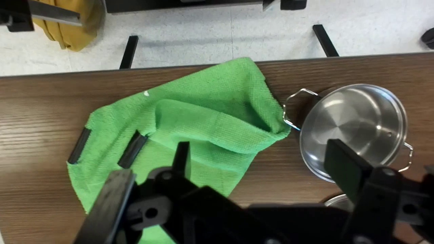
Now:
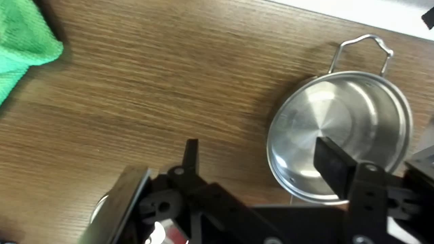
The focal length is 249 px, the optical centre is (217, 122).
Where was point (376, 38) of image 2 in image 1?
out of view
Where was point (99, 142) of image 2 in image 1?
[310, 177]
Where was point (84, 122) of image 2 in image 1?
[299, 165]
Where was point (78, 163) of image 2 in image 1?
[295, 195]
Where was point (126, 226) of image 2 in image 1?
on the gripper
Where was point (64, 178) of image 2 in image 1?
hidden
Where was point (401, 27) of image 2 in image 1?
out of view
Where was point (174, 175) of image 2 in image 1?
on the gripper
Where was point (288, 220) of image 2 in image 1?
on the gripper
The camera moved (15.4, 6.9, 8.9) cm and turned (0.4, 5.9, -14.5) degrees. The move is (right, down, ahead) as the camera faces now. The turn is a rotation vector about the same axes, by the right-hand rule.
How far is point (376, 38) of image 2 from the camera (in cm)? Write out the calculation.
Match in image 1: out of view, so can't triangulate
Depth by eye: about 17.9 cm
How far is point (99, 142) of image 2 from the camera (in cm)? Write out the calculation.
Match in image 1: (310, 177)
Lens distortion: small
Without the rotation = (310, 177) rotated by (-0.4, -5.9, 14.5) degrees = (266, 195)
Parallax in x = 266 - 99 = 167 px
Pixels from centre = 266 - 217 = 49 px
Depth = (focal length * move right - pixels from centre * move ahead) / parallax = (249 * 15.4 - 49 * 8.9) / 167 = (3834.6 - 436.1) / 167 = 3398.5 / 167 = 20.4 cm
